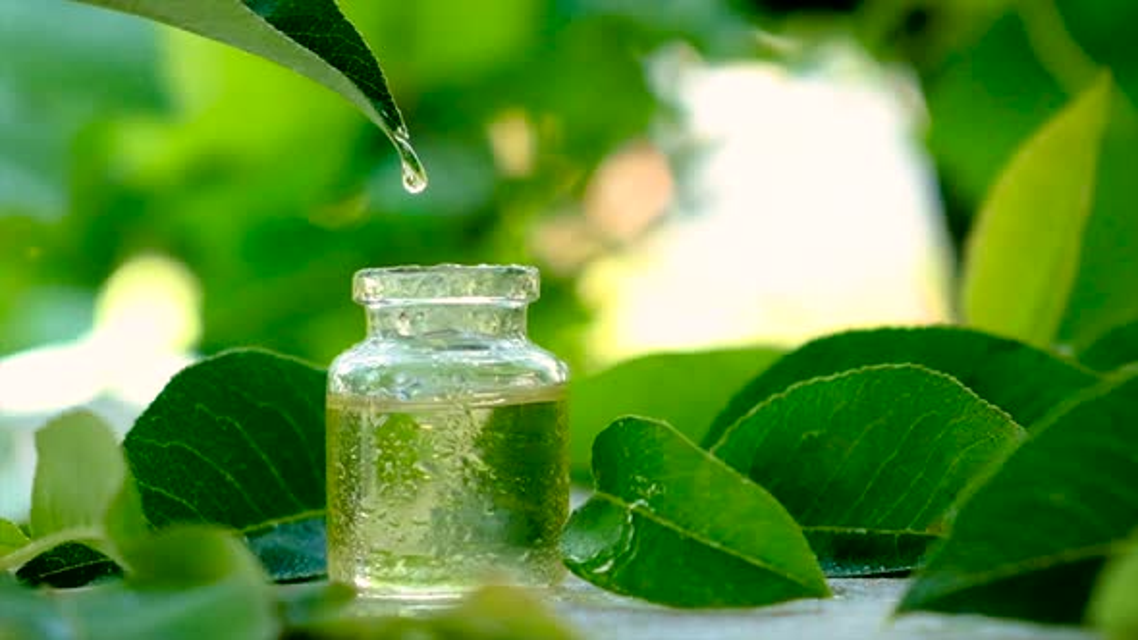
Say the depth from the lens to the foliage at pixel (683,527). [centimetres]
The distance from the camera to the foliage at pixel (683,527) is 28 cm.
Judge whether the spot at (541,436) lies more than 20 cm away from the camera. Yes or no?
yes
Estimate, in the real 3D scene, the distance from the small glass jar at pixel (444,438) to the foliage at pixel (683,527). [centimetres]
Measured point to point, the small glass jar at pixel (444,438) and the foliage at pixel (683,527) are 4 cm apart.
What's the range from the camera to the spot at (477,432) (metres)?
The spot at (477,432) appears at a camera distance of 0.31 m.
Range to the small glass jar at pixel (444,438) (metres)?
The small glass jar at pixel (444,438) lies at roughly 0.31 m from the camera.
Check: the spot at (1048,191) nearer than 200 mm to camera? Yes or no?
no
